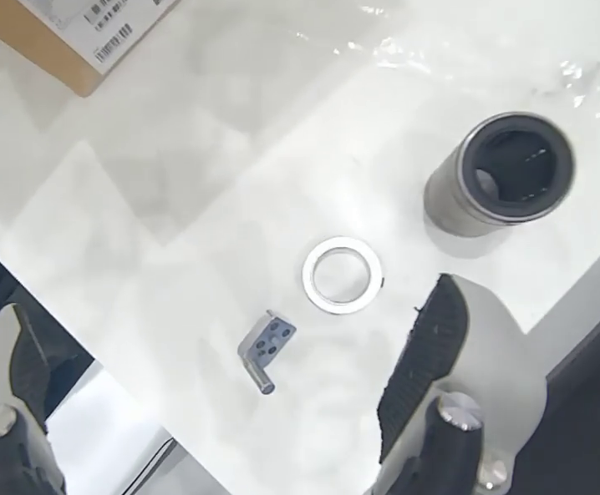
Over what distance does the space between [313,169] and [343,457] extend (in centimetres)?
19.2

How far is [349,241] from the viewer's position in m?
0.257

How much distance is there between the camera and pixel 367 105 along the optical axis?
0.277 meters

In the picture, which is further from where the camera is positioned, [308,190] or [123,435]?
[123,435]

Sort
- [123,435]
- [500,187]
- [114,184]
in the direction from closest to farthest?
[500,187], [114,184], [123,435]

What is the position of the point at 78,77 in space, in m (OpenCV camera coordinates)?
(-0.158, -0.121, 0.271)

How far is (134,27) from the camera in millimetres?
277

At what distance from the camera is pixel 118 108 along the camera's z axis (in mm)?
294

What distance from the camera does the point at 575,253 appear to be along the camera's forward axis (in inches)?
10.19

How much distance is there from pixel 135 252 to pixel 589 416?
87.4 cm

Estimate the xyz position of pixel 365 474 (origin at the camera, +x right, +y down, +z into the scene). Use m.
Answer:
(0.042, 0.149, 0.255)

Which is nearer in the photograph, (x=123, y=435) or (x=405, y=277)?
(x=405, y=277)

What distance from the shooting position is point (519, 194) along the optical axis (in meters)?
0.226

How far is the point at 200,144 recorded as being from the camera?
28.5cm

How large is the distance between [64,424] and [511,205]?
60.8 centimetres

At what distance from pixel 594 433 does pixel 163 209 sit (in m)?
0.884

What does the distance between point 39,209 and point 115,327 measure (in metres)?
0.115

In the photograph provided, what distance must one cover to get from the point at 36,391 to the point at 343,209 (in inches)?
8.46

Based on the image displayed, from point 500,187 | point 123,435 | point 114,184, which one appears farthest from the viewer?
point 123,435

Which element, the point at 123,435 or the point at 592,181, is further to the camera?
the point at 123,435

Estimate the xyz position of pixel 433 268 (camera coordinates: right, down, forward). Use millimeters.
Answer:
(80, 15, 263)

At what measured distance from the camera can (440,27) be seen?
10.95 inches

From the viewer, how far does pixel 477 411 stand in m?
0.079
